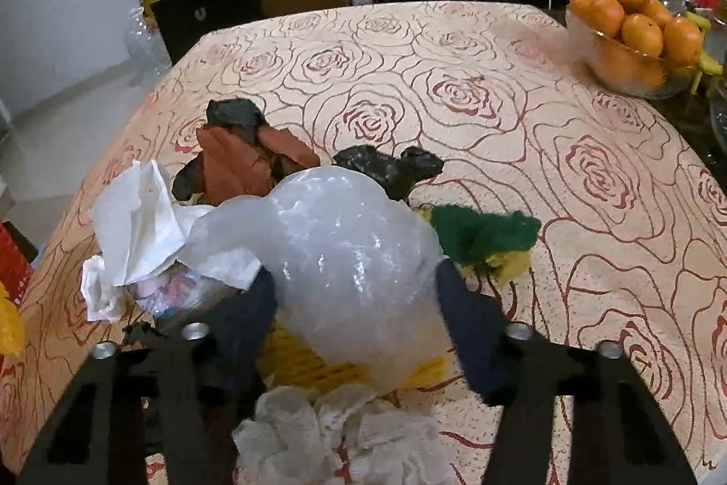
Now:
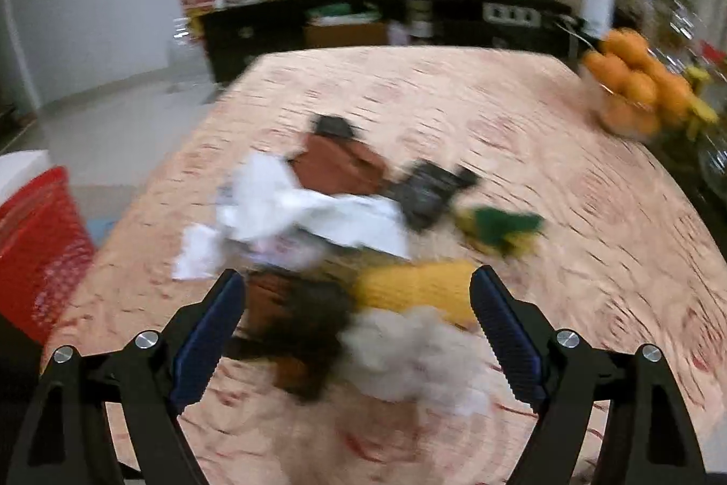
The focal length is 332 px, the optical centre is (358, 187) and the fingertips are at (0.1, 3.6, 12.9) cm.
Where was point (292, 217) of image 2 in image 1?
[170, 251]
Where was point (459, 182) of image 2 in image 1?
[412, 171]
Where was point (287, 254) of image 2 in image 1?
[180, 297]
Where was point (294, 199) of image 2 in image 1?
[173, 224]
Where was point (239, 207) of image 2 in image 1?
[105, 244]
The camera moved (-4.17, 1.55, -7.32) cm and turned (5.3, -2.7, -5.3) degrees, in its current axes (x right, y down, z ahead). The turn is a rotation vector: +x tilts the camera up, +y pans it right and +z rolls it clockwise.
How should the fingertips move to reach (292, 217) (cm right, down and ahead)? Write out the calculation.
In image 1: (170, 251)
Lens distortion: too large to triangulate
Estimated depth ≈ 20.7 cm
Right of the camera = (x − centre x) × depth / focal length = (292 − 358) × 20.7 / 332 = -4.1 cm
Down from the camera = (y − centre y) × depth / focal length = (217 − 187) × 20.7 / 332 = 1.9 cm
Offset = (right, down, depth) − fingertips = (-4.1, 1.9, 20.7) − (0.1, 3.6, 12.9) = (-4.2, -1.7, 7.8) cm
Between the fingers? no
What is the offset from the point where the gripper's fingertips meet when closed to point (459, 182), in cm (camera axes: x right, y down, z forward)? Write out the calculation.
In image 1: (412, 171)
Lens distortion: too large to triangulate
Estimated depth ≈ 25.6 cm
Right of the camera ≈ 8.1 cm
Down from the camera ≈ -0.4 cm
Offset = (right, down, depth) − fingertips = (8.1, -0.4, 25.6) − (0.1, 3.6, 12.9) = (8.0, -4.0, 12.7) cm
Between the fingers? no
